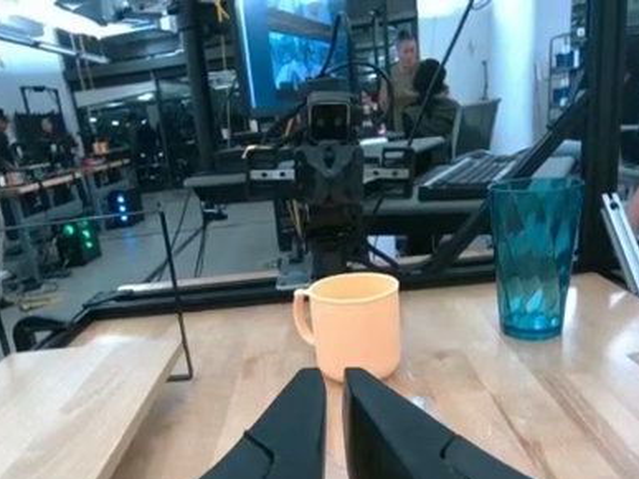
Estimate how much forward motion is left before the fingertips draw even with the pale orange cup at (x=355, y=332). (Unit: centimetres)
34.6 centimeters
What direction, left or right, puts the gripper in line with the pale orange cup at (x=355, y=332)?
right
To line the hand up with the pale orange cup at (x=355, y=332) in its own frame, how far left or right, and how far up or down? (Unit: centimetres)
5.2 centimeters to the right, then 13.4 centimeters down
